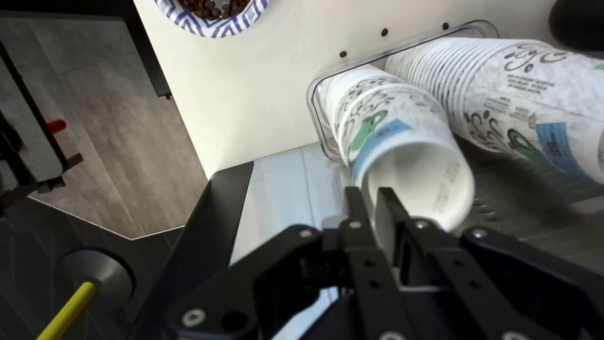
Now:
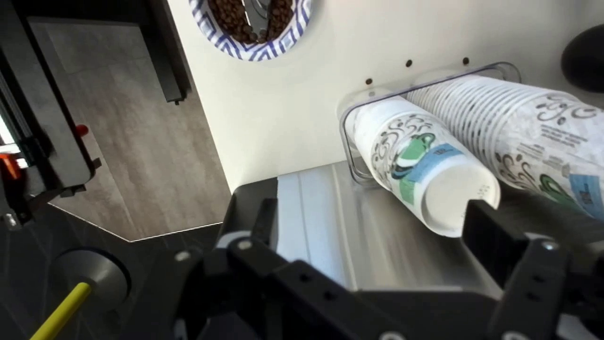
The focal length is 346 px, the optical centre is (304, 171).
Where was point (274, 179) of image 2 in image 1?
[251, 163]
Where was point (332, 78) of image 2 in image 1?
[304, 53]
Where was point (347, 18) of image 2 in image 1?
out of view
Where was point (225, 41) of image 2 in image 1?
[186, 18]
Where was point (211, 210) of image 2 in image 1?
hidden
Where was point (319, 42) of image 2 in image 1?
[287, 15]
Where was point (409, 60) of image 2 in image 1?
[385, 29]
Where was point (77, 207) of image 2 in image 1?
[76, 207]
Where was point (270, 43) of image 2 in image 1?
[233, 18]
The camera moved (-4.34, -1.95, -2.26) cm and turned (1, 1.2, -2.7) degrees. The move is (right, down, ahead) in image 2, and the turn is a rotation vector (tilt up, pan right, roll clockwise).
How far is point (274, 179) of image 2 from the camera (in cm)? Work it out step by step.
In image 1: (251, 163)
Lens distortion: small
With the camera's turn undone = (251, 163) rotated by (-1, -1.2, 2.7) degrees = (244, 166)
Parallax in x = 244 − 274 = -30 px
Pixels from centre = 244 − 304 = -60 px
Depth = (focal length × move right − pixels from centre × move ahead) / parallax = (346 × (-4.34) − (-60) × (-2.26)) / (-30) = (-1501.64 − 135.6) / (-30) = -1637.24 / (-30) = 54.6 cm
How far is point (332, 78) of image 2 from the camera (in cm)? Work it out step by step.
In image 1: (304, 53)
Lens distortion: small
With the camera's turn undone = (304, 53) rotated by (-1, -1.2, 2.7) degrees = (302, 60)
Parallax in x = 302 − 332 = -30 px
Pixels from centre = 302 − 304 = -2 px
Depth = (focal length × move right − pixels from centre × move ahead) / parallax = (346 × (-4.34) − (-2) × (-2.26)) / (-30) = (-1501.64 − 4.52) / (-30) = -1506.16 / (-30) = 50.2 cm
